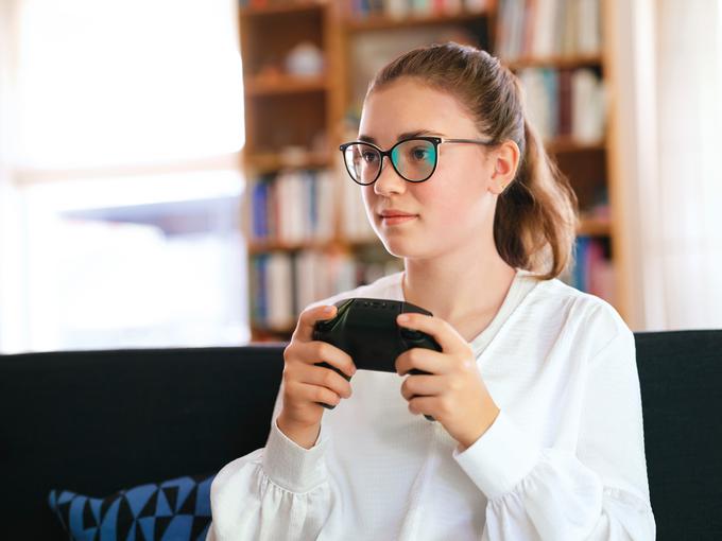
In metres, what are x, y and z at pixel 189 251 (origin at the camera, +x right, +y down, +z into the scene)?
(-0.94, -0.10, 4.22)

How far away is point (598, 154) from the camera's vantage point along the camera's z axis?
3393 millimetres

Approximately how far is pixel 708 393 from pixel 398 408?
1.64 feet

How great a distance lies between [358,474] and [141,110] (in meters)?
3.49

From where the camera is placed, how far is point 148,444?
4.66 feet

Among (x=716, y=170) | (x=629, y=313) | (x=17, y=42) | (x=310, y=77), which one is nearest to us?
(x=716, y=170)

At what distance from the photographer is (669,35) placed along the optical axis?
2.39 m

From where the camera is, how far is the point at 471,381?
0.89 metres

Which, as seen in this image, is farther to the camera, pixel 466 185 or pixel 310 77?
pixel 310 77

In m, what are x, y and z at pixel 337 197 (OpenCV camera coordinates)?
(-0.11, -0.32, 3.42)

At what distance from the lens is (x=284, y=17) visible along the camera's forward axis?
3725 mm

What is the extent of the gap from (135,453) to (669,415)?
3.05 feet

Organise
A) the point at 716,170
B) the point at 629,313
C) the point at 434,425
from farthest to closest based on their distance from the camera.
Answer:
the point at 629,313 > the point at 716,170 > the point at 434,425

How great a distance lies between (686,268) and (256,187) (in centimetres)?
193

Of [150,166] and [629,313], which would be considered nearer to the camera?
[629,313]

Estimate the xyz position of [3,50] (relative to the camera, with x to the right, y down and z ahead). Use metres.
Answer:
(-1.96, -1.21, 4.23)

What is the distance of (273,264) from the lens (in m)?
3.53

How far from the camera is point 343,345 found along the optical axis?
0.96 metres

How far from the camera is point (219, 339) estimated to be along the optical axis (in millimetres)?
4188

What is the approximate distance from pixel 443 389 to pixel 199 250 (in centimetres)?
348

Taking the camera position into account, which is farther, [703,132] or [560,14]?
[560,14]

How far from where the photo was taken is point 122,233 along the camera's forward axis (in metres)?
4.24

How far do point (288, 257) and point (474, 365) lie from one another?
8.83 ft
